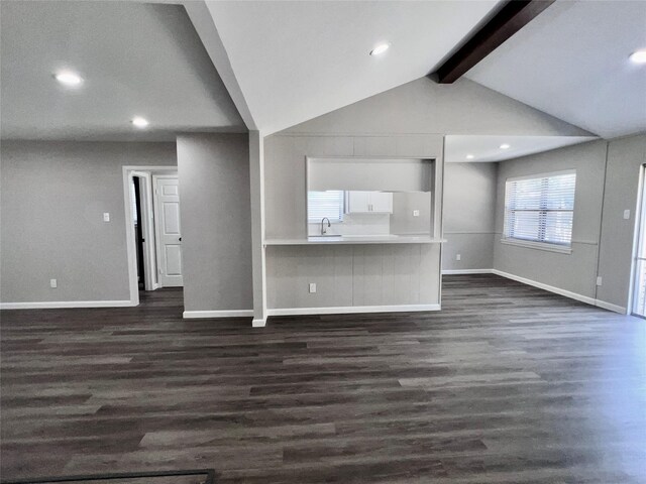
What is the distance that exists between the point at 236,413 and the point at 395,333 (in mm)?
1981

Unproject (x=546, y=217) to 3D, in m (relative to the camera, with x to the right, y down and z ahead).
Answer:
(3.98, -0.44, 5.42)

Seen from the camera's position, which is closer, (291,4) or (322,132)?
(291,4)

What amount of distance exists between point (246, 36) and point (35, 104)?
2558 millimetres

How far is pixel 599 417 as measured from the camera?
206 cm

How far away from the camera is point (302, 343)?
10.6ft

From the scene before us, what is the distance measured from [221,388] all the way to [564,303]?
4917mm

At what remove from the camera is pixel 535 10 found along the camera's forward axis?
2.41 m

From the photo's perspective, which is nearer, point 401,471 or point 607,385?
point 401,471

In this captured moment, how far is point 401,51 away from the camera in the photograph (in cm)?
285

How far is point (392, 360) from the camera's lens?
2855 millimetres

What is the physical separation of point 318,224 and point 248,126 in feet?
8.64

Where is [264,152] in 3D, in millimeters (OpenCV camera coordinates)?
(-745, -1147, 3910)

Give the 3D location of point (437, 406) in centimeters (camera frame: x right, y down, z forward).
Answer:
(82, 119, 219)

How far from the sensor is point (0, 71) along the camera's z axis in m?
2.22

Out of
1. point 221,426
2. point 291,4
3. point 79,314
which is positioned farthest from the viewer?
point 79,314

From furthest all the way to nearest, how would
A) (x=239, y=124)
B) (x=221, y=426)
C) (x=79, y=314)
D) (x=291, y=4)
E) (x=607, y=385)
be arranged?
(x=79, y=314) → (x=239, y=124) → (x=607, y=385) → (x=221, y=426) → (x=291, y=4)

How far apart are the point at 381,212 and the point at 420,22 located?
348cm

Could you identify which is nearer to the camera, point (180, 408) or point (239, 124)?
point (180, 408)

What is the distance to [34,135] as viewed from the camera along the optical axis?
155 inches

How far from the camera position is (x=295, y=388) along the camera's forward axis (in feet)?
7.89

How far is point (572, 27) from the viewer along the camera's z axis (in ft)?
8.76

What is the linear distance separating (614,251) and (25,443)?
6366mm
